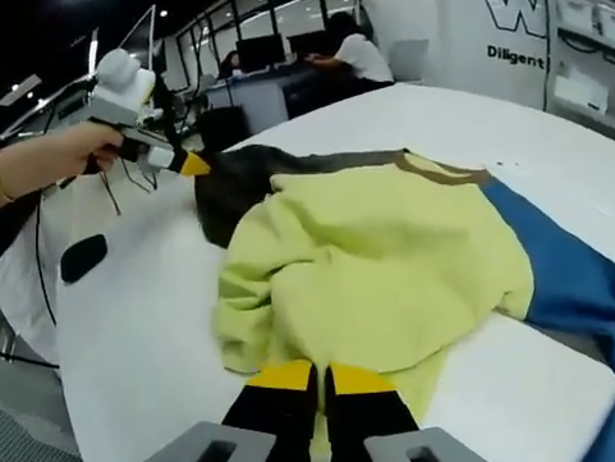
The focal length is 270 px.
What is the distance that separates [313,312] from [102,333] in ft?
0.751

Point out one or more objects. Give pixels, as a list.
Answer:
- blue sleeve [609,314]

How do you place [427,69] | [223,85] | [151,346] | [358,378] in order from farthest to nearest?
[223,85], [427,69], [151,346], [358,378]

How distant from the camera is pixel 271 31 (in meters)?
3.308

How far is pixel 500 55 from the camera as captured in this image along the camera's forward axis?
1.485 m

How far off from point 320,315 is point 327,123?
0.493m

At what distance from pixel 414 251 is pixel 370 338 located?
0.079m

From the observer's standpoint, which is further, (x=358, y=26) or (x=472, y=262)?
(x=358, y=26)

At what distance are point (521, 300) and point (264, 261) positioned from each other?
200mm

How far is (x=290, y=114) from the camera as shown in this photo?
77.15 inches

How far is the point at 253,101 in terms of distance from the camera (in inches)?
80.71

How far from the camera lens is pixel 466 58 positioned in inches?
67.68

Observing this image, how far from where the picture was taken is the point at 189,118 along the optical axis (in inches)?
149.16

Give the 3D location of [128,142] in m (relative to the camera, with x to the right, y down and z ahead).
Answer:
(-0.189, -0.093, 0.228)

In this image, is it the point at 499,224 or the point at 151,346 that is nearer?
the point at 151,346

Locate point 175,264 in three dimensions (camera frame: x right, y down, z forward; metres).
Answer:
(-0.146, 0.036, 0.273)

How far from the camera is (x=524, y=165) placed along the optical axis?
1.020 ft

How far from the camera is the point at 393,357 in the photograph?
142 mm
